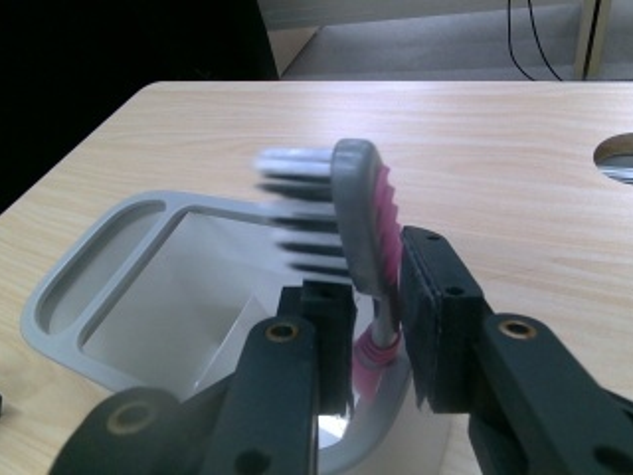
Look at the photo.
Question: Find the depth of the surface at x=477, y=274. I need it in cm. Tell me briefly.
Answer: The distance between the lens and the surface at x=477, y=274 is 24.9 cm.

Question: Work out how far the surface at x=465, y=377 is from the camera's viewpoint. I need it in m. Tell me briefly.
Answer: Looking through the camera, the surface at x=465, y=377 is about 0.074 m away.

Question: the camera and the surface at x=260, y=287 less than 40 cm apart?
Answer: yep

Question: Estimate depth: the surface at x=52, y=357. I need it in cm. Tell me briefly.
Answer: The surface at x=52, y=357 lies at roughly 14.9 cm from the camera.

